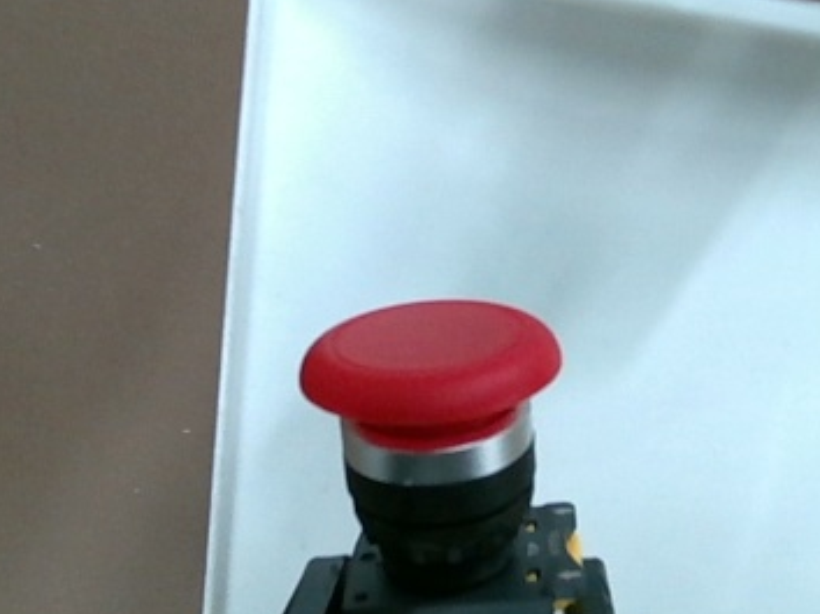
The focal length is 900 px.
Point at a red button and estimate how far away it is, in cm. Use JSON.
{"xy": [433, 375], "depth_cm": 13.3}
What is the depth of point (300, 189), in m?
0.211
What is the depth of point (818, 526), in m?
0.260
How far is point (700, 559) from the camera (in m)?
0.263
